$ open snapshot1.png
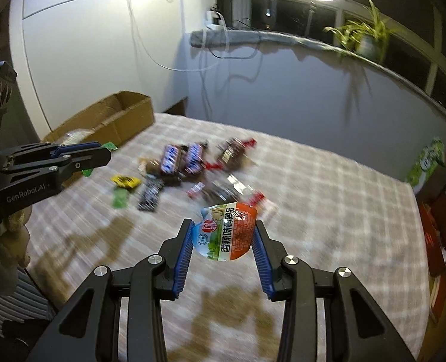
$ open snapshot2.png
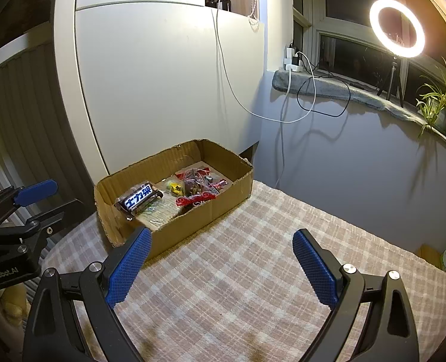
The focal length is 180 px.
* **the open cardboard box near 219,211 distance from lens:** 11.7 inches
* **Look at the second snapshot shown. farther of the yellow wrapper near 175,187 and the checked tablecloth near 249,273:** the yellow wrapper
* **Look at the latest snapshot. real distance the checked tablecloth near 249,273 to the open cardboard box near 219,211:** 4.4 inches
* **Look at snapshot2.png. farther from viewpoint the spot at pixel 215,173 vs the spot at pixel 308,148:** the spot at pixel 308,148
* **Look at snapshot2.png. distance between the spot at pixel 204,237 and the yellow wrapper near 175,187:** 4.1 inches
